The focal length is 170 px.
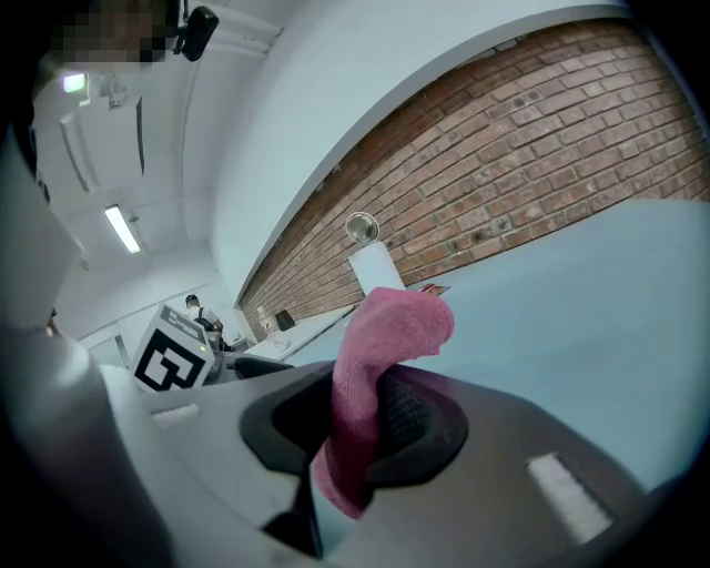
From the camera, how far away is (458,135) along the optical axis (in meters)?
0.42

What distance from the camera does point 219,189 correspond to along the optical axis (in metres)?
1.66

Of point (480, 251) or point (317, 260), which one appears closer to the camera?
point (480, 251)

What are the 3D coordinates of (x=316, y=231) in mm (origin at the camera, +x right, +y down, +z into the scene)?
(-254, -290, 990)

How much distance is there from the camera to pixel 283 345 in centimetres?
66.7

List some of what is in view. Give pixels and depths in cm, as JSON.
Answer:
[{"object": "cloth", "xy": [384, 356], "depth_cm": 8.4}]

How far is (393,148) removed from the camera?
1.883ft

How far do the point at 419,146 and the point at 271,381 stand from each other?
0.76 m

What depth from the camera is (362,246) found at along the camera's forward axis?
32.29 inches

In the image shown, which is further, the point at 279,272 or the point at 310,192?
the point at 279,272

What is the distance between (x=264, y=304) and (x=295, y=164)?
1.81 meters

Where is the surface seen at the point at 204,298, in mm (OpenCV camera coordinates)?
(-3171, 423, 2739)

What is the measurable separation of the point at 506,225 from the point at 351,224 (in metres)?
0.55

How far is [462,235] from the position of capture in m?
0.54

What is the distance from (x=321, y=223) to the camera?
944 mm

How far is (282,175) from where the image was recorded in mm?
828

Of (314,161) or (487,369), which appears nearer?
(487,369)

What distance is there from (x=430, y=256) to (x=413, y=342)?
0.61 m
